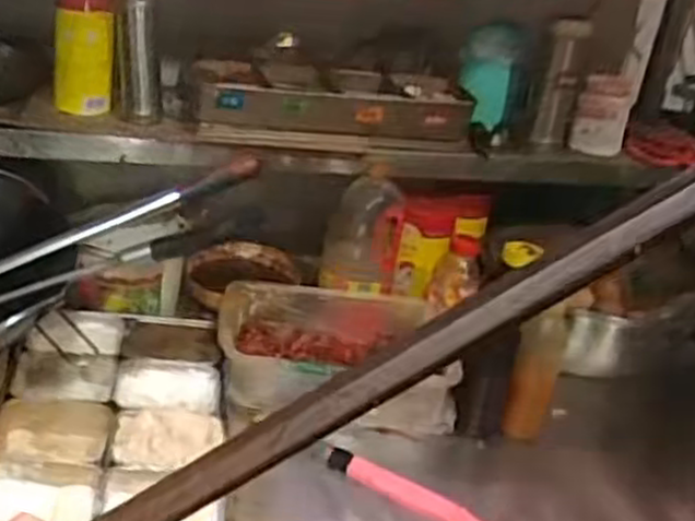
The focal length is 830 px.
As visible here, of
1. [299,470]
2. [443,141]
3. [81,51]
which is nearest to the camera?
[299,470]

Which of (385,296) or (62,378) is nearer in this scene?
(62,378)

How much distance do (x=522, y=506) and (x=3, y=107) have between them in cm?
91.2

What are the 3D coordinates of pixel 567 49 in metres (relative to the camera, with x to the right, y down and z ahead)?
(0.327, -0.329, 1.397)

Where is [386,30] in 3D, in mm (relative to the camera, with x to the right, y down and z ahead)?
(59, -394, 1461)

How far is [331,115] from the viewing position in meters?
1.314

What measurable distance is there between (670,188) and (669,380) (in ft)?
4.486

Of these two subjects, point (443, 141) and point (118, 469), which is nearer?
point (118, 469)

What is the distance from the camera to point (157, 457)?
942 millimetres

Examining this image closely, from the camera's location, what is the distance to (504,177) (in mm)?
1438

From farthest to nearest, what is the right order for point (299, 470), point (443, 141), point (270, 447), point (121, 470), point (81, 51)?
point (443, 141) → point (81, 51) → point (299, 470) → point (121, 470) → point (270, 447)

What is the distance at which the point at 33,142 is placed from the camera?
1.206m

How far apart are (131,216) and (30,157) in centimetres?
38.7

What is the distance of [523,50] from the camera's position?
1453 millimetres

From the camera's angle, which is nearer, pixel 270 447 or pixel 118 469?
pixel 270 447

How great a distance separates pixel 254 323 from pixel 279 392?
174mm

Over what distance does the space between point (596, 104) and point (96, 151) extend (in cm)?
81.6

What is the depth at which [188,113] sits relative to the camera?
50.70 inches

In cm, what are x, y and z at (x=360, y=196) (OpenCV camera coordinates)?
(1.3, -10.5, 138.5)

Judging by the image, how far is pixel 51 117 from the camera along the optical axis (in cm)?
122.9

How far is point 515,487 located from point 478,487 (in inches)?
2.15

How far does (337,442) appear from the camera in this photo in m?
1.153

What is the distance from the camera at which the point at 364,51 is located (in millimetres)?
1525
